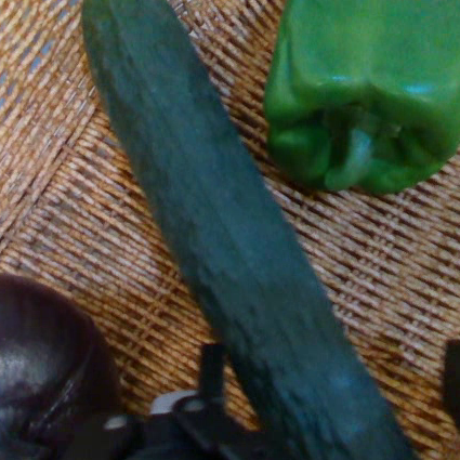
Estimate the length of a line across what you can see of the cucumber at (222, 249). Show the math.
Real span: about 3.6 cm
Edge pixels: (182, 272), (283, 217)
Apparent span = sqrt((283 - 182)^2 + (272 - 217)^2) = 115 px
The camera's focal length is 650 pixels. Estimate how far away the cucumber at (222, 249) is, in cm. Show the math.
Depth = focal length * real span / apparent span = 650 * 3.6 / 115 = 20.3 cm
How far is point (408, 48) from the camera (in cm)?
19.8
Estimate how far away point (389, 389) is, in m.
0.237
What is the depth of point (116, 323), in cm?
24.2
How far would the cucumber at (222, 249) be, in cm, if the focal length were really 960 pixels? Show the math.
Depth = focal length * real span / apparent span = 960 * 3.6 / 115 = 30.1 cm
